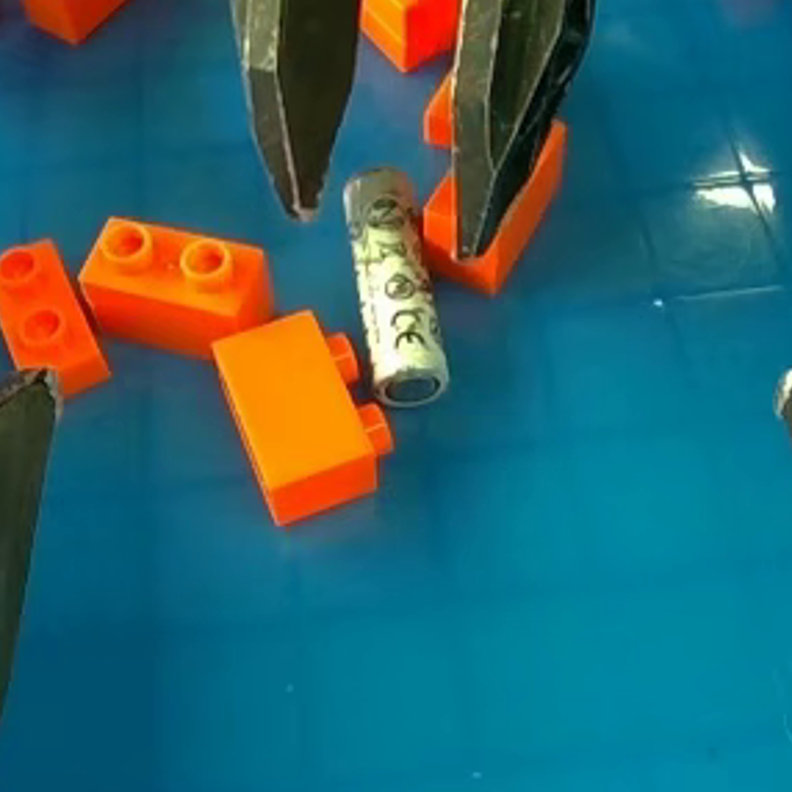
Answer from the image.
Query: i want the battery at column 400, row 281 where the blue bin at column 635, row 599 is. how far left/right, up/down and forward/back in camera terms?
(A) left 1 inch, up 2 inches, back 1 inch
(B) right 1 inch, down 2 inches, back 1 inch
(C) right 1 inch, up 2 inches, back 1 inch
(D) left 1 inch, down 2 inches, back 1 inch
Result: (B)
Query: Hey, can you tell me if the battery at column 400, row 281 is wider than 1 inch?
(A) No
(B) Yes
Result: (A)
